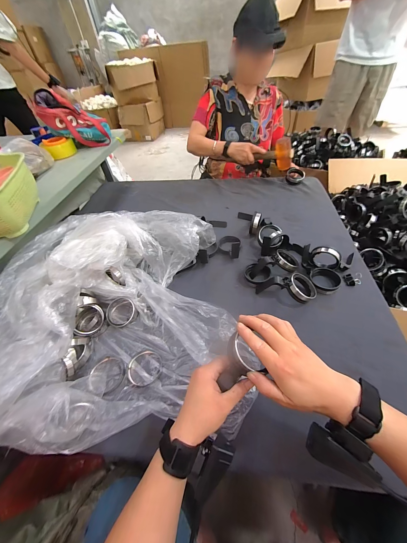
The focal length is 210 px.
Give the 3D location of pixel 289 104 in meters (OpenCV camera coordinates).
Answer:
(0.774, -1.491, 1.919)

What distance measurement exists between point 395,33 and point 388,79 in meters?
0.20

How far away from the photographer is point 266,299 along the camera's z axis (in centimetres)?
53.4

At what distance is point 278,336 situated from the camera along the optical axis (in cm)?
28.2

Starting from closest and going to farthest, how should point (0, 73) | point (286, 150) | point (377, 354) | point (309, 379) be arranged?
point (309, 379), point (377, 354), point (286, 150), point (0, 73)

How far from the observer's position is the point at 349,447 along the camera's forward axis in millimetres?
233

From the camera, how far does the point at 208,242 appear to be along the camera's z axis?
59.0cm

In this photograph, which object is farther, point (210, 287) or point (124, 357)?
point (210, 287)

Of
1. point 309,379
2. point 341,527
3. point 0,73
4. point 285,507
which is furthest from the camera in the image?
point 0,73

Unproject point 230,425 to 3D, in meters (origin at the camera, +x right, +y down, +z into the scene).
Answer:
(0.045, 0.262, 0.366)

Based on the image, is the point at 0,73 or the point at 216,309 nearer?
the point at 216,309

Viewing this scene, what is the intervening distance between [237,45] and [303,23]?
1.37 meters

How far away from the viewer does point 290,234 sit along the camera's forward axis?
0.71 meters

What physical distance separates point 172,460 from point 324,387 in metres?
0.20

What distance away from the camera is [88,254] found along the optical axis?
45.8 cm

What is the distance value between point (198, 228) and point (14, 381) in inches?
17.78

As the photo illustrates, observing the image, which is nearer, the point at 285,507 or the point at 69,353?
the point at 69,353

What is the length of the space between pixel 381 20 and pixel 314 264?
142.9cm

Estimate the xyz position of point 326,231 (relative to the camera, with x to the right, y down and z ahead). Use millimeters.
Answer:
(387, -125, 675)

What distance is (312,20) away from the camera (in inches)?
61.91

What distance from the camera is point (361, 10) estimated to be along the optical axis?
1.09m

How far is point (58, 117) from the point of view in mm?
748

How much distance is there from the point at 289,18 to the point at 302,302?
91.43 inches
